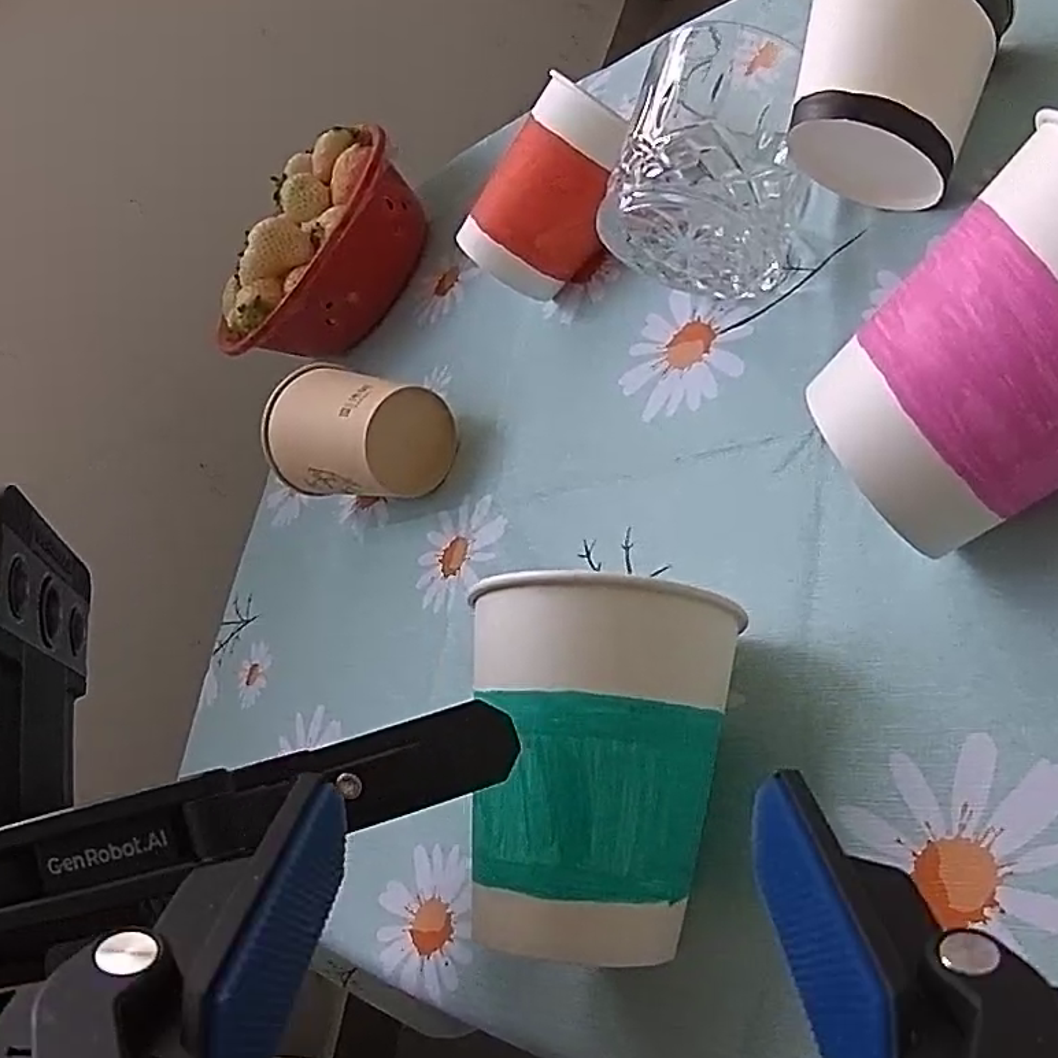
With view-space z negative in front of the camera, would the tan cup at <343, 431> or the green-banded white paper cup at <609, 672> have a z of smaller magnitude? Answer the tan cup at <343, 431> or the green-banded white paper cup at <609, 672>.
The green-banded white paper cup.
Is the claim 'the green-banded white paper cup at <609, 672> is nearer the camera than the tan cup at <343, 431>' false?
No.
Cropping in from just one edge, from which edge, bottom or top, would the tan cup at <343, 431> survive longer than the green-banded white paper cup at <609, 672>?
Bottom.
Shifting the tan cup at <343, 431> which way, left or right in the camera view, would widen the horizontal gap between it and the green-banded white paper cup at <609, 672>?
Left.
